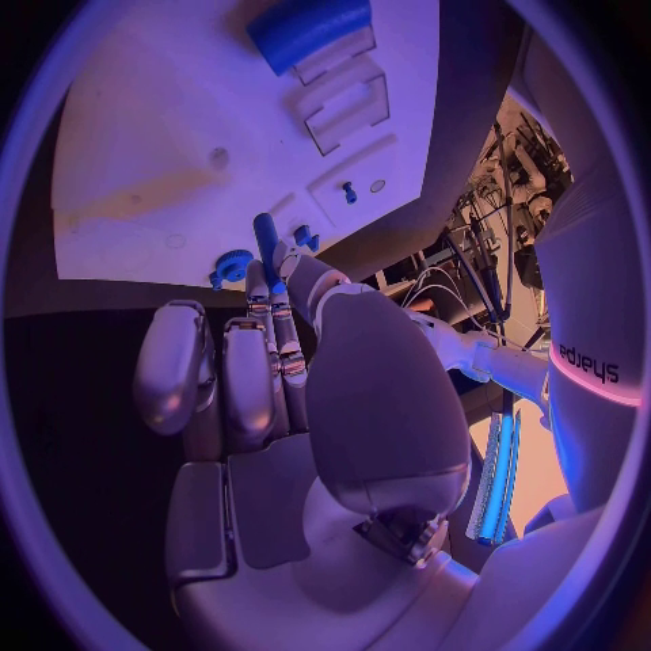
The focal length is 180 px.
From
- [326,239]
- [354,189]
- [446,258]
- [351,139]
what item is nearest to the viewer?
[351,139]

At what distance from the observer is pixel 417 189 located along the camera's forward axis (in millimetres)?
259

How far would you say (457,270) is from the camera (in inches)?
48.03

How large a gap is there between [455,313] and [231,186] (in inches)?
62.03

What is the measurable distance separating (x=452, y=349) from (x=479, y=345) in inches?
4.52

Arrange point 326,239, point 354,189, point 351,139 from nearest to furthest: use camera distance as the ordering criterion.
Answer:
point 351,139, point 354,189, point 326,239

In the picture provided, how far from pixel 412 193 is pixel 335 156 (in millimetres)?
186

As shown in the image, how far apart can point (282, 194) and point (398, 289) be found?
1540mm

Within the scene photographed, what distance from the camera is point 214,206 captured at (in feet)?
0.529

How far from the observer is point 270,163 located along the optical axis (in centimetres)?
14.6

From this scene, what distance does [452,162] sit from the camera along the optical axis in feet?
0.674

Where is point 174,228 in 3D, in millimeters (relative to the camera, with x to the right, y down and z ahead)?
(-163, -86, 154)

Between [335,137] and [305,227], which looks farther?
[305,227]

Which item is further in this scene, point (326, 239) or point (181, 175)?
point (326, 239)

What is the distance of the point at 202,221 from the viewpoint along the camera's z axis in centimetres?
17.0

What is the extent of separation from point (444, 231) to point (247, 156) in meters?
0.698

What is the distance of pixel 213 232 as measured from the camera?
7.61 inches

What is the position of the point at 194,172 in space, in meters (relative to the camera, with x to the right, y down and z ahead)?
(-0.111, -0.107, 0.116)

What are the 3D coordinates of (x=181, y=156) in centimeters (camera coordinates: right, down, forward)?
(-11.2, -10.8, 9.6)

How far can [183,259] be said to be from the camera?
8.02 inches

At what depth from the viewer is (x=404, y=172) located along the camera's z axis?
0.694ft

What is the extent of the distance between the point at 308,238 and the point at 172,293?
0.816 ft
